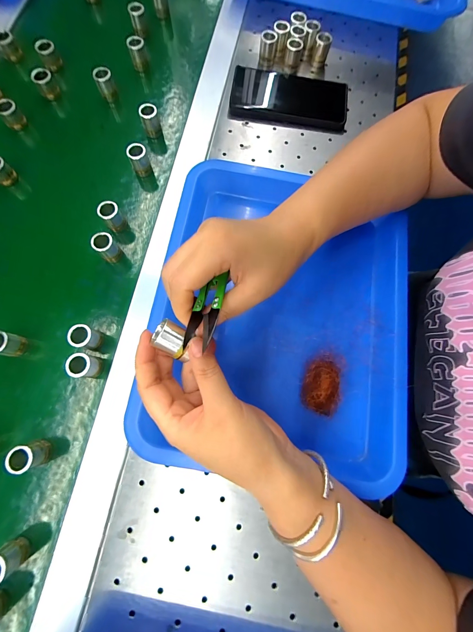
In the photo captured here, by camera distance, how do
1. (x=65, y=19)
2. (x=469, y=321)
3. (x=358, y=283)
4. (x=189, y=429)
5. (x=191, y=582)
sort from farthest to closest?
(x=65, y=19), (x=358, y=283), (x=191, y=582), (x=469, y=321), (x=189, y=429)

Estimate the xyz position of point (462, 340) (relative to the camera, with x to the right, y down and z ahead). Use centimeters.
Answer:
(18.9, 2.1, 22.5)

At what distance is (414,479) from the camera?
430mm

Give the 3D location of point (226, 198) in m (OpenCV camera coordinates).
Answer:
(-0.013, -0.148, 0.342)

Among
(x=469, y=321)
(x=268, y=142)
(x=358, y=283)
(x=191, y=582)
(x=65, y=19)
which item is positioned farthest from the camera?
(x=65, y=19)

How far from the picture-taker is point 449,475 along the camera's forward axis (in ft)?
0.731

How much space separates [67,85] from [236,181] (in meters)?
0.336

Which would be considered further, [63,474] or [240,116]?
[240,116]

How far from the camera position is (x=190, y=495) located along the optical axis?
25.9cm

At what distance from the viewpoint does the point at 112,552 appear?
24.1 centimetres

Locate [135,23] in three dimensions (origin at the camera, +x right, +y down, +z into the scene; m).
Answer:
(-0.149, -0.432, 0.400)

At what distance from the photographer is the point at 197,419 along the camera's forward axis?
18.6 centimetres

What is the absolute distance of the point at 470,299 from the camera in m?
0.220

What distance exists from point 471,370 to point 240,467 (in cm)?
19.5

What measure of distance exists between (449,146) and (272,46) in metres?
0.302

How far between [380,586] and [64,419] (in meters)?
0.302

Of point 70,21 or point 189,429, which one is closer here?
point 189,429

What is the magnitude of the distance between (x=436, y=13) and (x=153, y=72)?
438mm

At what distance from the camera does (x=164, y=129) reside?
37.3cm

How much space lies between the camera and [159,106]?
0.384 m

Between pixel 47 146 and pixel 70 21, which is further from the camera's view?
pixel 70 21

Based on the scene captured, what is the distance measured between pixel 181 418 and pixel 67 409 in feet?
0.540

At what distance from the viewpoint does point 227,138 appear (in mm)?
362
